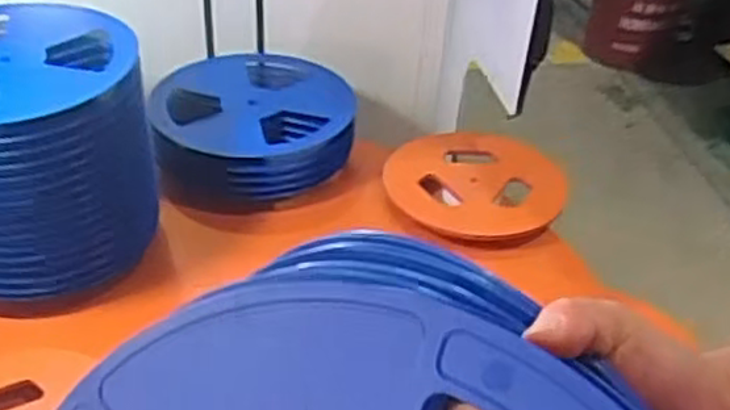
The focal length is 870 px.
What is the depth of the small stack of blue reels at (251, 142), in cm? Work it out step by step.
Edge pixels: (149, 121), (356, 121)
True size ≈ 31.1 cm
Size in pixels = 356 - 149 = 207 px
Depth = focal length × true size / size in pixels = 870 × 31.1 / 207 = 130.7 cm
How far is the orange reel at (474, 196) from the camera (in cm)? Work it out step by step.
Edge pixels: (382, 180), (568, 195)
True size ≈ 26.9 cm
Size in pixels = √((568 - 382)² + (195 - 180)²) = 187 px
Depth = focal length × true size / size in pixels = 870 × 26.9 / 187 = 125.1 cm
